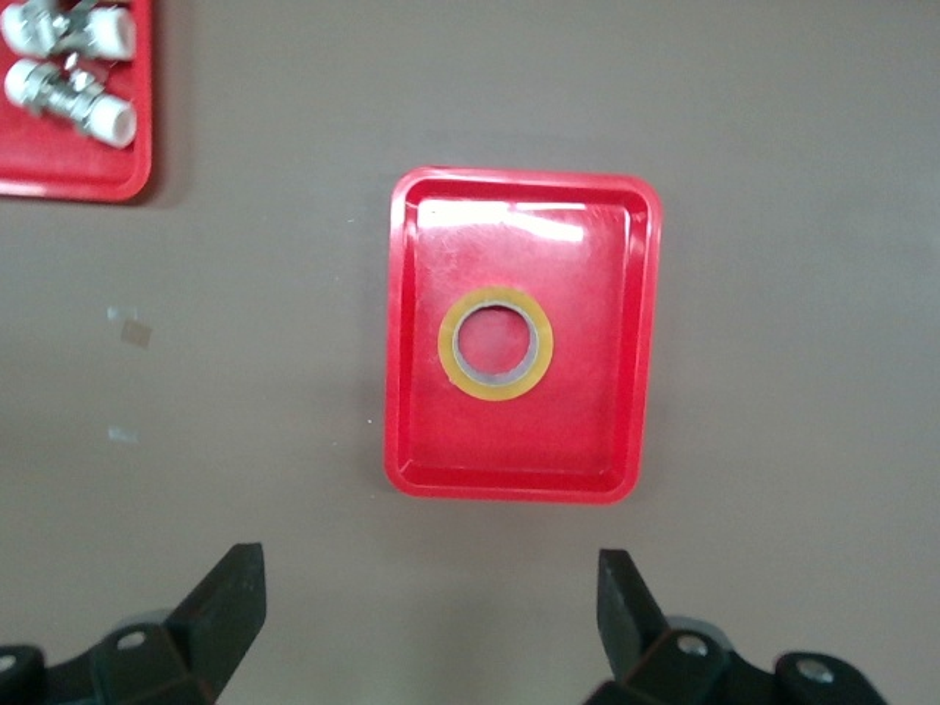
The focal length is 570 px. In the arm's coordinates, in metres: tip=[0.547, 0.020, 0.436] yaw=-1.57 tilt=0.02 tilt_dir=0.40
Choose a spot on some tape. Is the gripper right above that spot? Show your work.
Tape: at (485, 385)
Going straight down, the gripper lands at: (462, 373)
Gap right in the picture ≈ 0.023 m
Gap up in the picture ≈ -0.012 m
Picture right, in the arm's axes = (cos(yaw), sin(yaw)) = (cos(-1.57), sin(-1.57)) = (0.001, -1.000)
Picture up, in the arm's axes = (-sin(yaw), cos(yaw)) = (1.000, 0.001)
Move = gap right × picture right + gap up × picture up = 0.023 × (0.001, -1.000) + (-0.012) × (1.000, 0.001) = (-0.012, -0.023) m
New position = tip + move = (0.547, 0.020) + (-0.012, -0.023) = (0.535, -0.003) m
Length of the move = √((-0.012)² + (-0.023)²) = 0.026 m
Lined up (within 0.02 m)? 0.026 ≥ 0.02, so no
